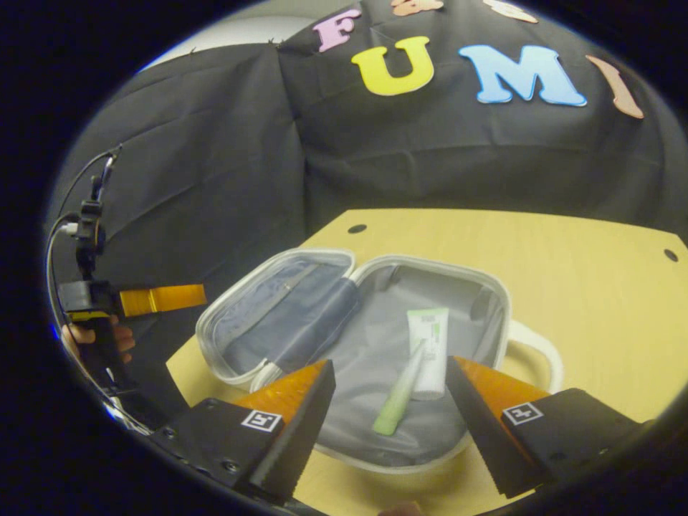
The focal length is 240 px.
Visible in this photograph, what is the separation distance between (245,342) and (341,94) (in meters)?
0.935

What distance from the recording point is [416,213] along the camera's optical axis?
2.032ft

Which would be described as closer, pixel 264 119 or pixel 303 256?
pixel 303 256

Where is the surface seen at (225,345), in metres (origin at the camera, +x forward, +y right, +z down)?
(0.278, -0.180, 0.138)

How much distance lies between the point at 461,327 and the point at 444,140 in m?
0.643

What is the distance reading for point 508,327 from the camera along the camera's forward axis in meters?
0.174

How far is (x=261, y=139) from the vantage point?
0.805m

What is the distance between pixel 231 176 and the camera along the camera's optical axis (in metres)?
0.789

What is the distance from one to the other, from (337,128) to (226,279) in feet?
2.688

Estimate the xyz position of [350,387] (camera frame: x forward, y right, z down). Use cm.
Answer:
(22.6, 0.1, 16.9)

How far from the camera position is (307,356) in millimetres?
236

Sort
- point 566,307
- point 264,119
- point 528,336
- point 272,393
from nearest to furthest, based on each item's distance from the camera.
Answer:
point 272,393 < point 528,336 < point 566,307 < point 264,119

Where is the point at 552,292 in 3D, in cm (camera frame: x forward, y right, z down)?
(23.2, 31.0, 5.9)

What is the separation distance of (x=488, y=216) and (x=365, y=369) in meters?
0.504

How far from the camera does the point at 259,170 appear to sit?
0.852 meters

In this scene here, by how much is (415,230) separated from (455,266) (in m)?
0.273

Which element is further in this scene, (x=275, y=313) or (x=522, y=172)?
(x=522, y=172)

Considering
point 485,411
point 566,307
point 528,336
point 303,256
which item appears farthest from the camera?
point 303,256

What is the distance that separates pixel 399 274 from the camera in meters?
0.339

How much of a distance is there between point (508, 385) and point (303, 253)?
0.389m

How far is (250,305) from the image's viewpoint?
13.60 inches

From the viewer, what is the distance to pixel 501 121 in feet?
1.404

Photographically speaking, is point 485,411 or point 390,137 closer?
point 485,411
